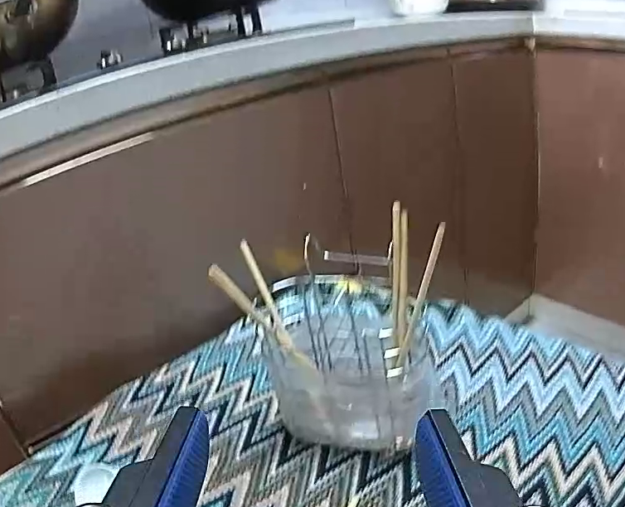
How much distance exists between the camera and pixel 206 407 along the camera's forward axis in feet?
1.71

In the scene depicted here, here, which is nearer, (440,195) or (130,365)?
(130,365)

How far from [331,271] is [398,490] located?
1.461 feet

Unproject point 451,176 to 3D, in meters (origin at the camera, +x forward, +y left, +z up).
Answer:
(0.930, -0.260, 0.146)

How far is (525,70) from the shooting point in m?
1.01

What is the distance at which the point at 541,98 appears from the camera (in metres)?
1.05

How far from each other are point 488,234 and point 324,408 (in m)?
0.76

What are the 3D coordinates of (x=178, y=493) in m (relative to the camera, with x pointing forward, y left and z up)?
(0.088, 0.026, -0.046)

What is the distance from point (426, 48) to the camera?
2.656ft

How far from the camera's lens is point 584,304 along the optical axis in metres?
1.16

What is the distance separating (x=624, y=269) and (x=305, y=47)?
88.2 centimetres

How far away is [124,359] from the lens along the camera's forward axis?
2.000 ft

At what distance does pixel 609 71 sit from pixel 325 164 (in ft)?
2.20

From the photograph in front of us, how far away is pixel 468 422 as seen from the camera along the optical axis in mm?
443

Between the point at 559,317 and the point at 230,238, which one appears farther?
the point at 559,317

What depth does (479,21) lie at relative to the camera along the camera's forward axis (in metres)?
0.87

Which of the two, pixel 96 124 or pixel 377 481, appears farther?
pixel 96 124

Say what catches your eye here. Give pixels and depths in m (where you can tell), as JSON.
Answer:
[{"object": "clear glass holder", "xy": [352, 388]}, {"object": "cloth", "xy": [549, 430], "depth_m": 0.409}]
